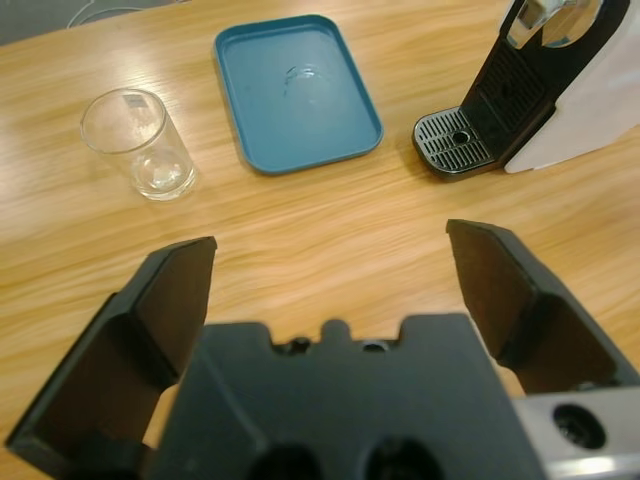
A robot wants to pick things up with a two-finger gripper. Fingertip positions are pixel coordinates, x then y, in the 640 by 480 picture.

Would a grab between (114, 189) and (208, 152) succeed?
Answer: No

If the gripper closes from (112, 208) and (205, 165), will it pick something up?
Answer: No

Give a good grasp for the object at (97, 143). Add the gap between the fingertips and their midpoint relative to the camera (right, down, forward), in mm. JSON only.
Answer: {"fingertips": [[95, 166], [181, 117]], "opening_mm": 90, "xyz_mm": [-177, -112, 279]}

